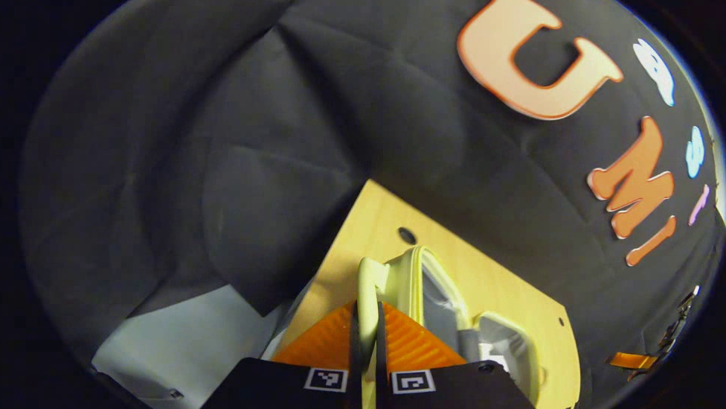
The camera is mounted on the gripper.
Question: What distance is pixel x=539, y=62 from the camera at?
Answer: 30.5cm

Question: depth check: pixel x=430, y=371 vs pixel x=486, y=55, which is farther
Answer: pixel x=486, y=55

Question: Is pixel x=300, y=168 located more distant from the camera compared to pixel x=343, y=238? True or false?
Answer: true

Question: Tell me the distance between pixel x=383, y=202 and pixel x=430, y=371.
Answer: 58.2cm

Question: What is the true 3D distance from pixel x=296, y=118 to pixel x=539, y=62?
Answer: 57.9cm

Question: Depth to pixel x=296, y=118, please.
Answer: 51.9cm

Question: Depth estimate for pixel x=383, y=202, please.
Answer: 64.0cm

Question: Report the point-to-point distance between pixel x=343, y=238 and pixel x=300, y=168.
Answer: 27.2cm

